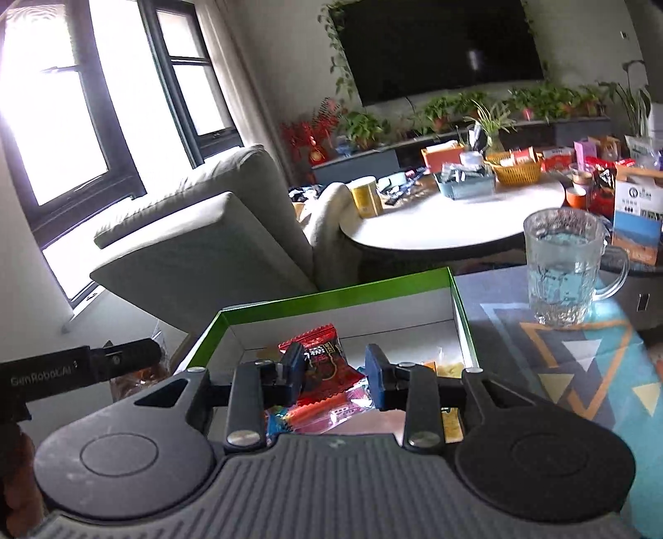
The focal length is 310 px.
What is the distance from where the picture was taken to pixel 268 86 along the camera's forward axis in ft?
7.266

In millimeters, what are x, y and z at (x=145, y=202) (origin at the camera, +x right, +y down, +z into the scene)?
(-460, -179, 634)

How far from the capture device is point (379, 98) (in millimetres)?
2145

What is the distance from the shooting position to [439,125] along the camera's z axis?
2.021 m

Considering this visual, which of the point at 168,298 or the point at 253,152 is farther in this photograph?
the point at 168,298

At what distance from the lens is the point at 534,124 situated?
1.768 metres

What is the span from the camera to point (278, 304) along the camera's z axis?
0.342 meters

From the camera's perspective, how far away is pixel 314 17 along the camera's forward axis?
1.831 metres

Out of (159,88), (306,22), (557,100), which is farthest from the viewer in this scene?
(306,22)

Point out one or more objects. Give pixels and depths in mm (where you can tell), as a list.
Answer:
- red packet (320, 365): 130 mm
- glass mug (567, 265)

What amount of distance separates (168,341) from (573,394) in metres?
1.476

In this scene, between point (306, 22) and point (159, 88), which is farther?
point (306, 22)

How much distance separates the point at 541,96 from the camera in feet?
5.530

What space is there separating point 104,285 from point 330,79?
7.341 feet

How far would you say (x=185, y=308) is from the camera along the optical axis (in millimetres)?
820

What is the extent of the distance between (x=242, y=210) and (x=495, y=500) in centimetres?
59.5

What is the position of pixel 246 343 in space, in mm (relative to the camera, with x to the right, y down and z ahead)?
(-115, 88, 383)

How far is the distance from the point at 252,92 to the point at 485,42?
6.242 feet
